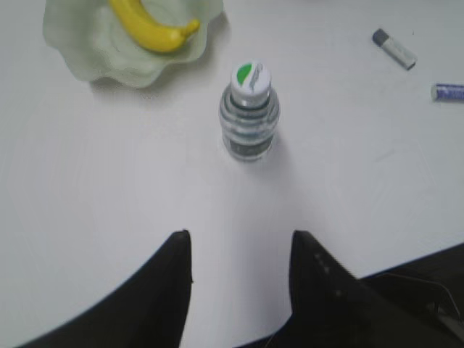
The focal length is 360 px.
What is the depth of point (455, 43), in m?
0.459
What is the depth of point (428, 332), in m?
0.067
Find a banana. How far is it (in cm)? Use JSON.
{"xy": [155, 36], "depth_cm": 43.7}
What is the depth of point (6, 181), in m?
0.433
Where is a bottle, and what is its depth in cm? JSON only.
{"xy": [250, 106], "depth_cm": 29.4}
